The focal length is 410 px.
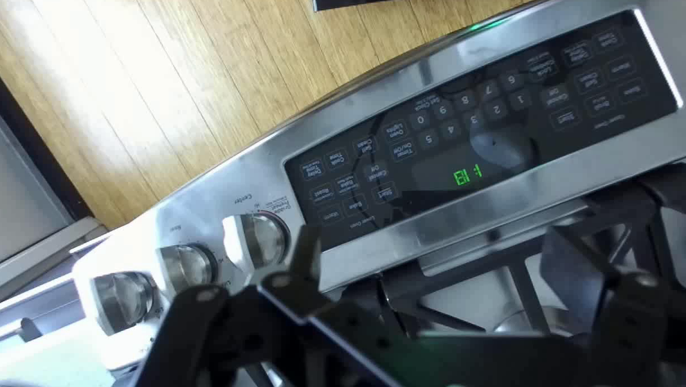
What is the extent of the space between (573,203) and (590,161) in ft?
0.113

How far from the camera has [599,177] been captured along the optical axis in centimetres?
30.5

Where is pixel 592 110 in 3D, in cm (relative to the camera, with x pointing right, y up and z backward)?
(18.4, 6.1, -30.1)

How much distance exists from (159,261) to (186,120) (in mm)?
1025

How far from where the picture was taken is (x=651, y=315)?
9.2 cm

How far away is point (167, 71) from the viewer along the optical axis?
4.016 ft

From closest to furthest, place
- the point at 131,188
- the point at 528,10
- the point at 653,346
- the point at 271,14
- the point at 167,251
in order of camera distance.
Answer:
the point at 653,346, the point at 528,10, the point at 167,251, the point at 271,14, the point at 131,188

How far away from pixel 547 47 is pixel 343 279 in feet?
0.768

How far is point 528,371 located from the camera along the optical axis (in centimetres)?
8.4

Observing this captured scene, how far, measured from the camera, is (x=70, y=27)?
1215mm

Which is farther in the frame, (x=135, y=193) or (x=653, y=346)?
(x=135, y=193)

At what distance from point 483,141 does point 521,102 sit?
0.127ft

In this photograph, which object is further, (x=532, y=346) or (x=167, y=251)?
(x=167, y=251)

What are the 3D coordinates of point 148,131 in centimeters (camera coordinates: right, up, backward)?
(-59.7, 19.0, -128.3)

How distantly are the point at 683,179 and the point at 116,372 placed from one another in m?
0.501

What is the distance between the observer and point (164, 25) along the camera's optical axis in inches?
46.82

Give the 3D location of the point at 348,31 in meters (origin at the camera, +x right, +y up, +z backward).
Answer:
(0.017, 0.450, -1.151)

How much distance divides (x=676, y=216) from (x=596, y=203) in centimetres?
7.0

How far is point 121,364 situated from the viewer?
0.381 metres

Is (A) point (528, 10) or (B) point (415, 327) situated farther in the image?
(B) point (415, 327)

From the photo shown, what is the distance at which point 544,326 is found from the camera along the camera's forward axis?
32.3cm

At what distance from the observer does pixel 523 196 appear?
0.313m

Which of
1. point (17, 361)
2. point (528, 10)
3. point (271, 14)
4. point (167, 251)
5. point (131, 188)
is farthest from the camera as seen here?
point (131, 188)
